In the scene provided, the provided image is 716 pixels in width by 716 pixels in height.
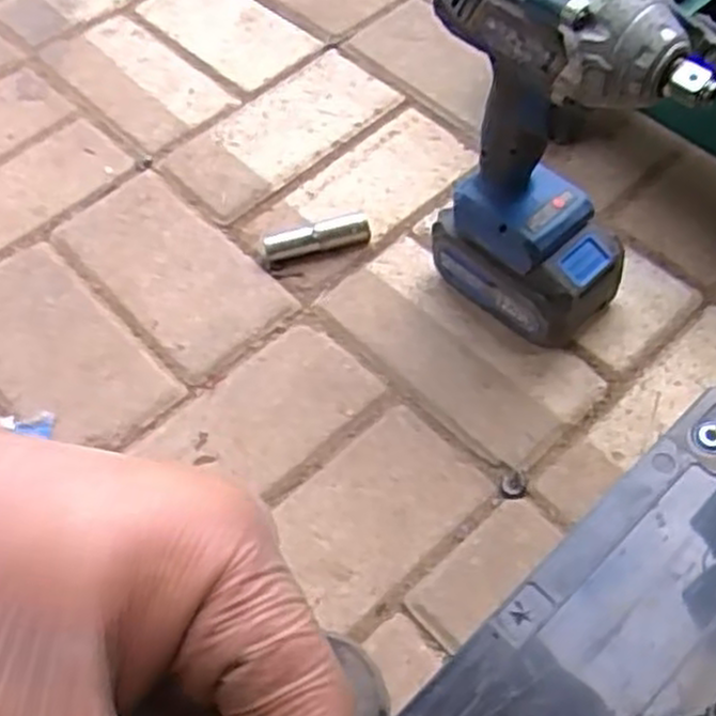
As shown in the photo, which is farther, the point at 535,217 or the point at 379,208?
the point at 379,208

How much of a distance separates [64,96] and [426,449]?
1.551 feet

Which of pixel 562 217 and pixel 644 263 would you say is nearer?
pixel 562 217

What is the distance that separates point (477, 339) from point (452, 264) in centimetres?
5.3

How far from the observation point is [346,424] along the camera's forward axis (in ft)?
1.752

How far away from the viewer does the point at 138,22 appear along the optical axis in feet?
2.575

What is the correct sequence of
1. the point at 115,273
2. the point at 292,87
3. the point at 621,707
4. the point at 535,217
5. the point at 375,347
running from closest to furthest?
1. the point at 621,707
2. the point at 535,217
3. the point at 375,347
4. the point at 115,273
5. the point at 292,87

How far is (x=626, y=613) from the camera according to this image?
282 millimetres

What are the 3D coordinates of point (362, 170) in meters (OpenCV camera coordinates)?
(0.004, -0.148, 0.656)

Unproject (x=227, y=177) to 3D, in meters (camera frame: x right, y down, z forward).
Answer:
(-0.101, -0.140, 0.655)

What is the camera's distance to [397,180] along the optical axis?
2.127 feet

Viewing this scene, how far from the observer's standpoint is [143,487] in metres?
0.152

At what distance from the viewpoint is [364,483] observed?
511 mm

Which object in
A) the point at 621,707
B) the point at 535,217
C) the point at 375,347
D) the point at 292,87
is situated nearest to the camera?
the point at 621,707

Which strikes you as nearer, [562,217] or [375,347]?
[562,217]

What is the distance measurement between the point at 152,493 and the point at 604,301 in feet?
1.444

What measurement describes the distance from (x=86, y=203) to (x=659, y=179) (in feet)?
1.442

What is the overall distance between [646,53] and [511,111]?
0.097 m

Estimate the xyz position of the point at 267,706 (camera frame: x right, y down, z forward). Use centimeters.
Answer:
(-1.5, 5.9, 14.4)

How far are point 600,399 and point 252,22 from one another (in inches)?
19.10

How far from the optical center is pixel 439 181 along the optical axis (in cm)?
63.7

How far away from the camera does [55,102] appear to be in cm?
74.5

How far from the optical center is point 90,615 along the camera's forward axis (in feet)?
0.462
